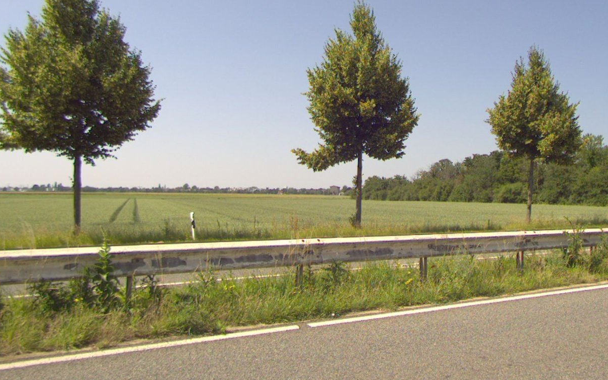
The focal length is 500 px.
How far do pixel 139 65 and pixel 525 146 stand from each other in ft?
73.5

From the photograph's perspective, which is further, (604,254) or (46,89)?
(46,89)

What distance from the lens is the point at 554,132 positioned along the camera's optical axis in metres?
26.6

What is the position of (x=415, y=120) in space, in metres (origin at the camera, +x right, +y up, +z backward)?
(5.24, 3.10, -22.84)

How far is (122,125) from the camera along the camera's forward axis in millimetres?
19946

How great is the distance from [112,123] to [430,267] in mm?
15617

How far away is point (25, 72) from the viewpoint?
16105mm

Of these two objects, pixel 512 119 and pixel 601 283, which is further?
pixel 512 119

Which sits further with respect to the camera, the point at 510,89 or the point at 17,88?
the point at 510,89

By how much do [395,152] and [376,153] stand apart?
97 cm

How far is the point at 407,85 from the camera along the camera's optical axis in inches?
925

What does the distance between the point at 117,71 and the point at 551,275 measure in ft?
51.1

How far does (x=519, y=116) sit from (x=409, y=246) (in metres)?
24.6

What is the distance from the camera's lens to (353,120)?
923 inches

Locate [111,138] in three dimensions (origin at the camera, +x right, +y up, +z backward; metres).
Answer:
(-7.16, 1.85, -19.05)

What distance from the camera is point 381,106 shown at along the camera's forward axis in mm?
24563

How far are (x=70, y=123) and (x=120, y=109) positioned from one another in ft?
5.83

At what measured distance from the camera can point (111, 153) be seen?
19558mm

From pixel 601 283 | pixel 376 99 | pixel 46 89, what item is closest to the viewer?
pixel 601 283

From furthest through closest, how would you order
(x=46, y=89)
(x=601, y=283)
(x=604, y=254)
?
(x=46, y=89) > (x=604, y=254) > (x=601, y=283)

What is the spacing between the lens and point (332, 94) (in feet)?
75.5

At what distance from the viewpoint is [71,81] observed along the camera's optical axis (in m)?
16.9

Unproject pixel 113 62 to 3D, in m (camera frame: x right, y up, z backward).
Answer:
(-6.92, 4.50, -18.54)
